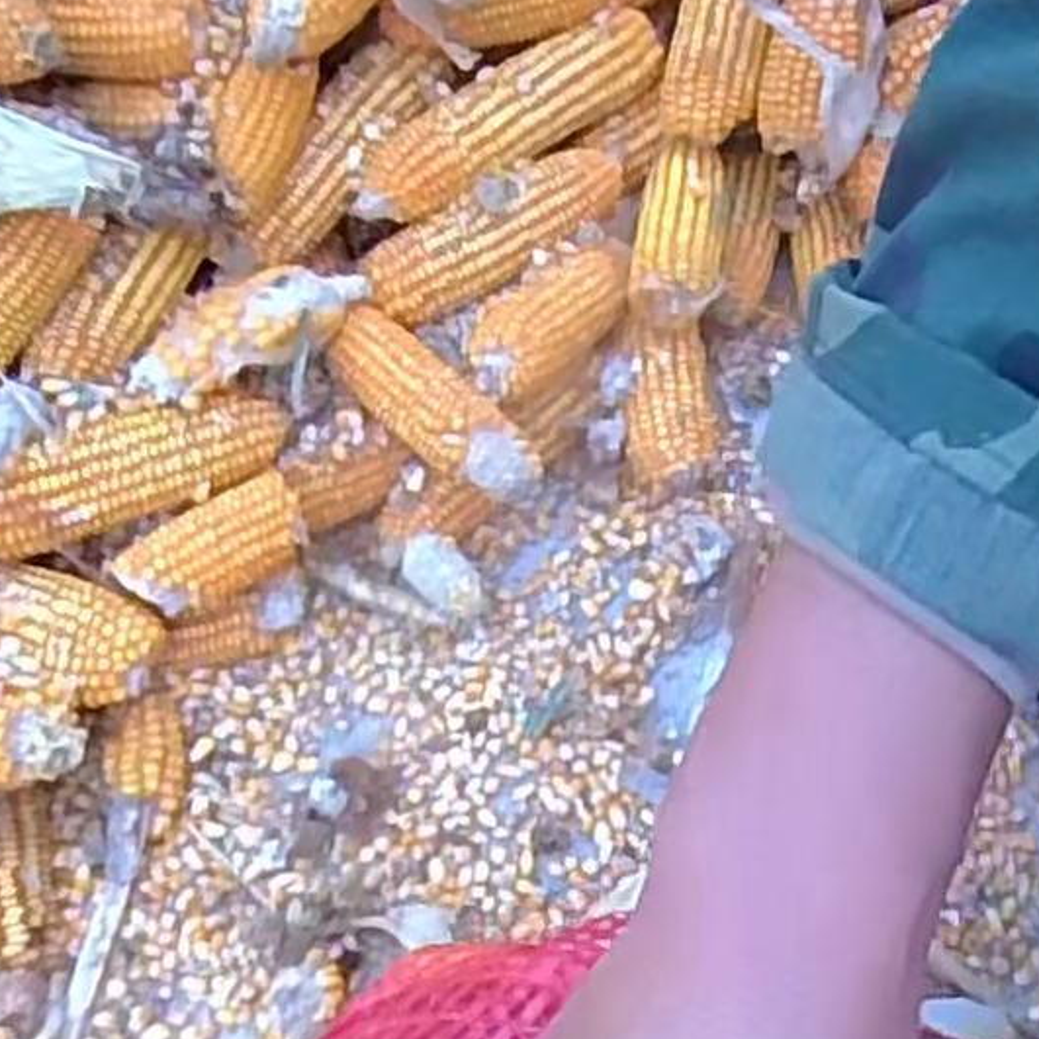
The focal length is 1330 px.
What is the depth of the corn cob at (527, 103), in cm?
70.8
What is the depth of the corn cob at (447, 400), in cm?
67.2
